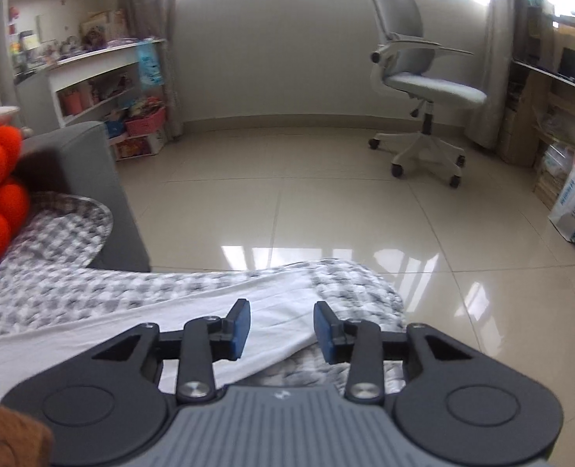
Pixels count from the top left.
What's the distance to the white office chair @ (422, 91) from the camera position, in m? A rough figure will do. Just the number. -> 1.1
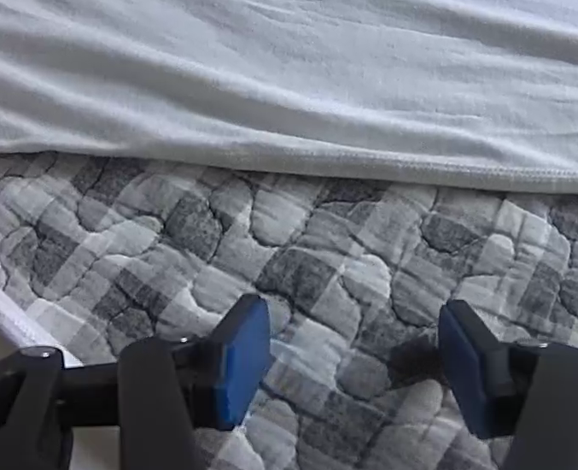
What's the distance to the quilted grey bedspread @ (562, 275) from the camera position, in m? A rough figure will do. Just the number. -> 0.2
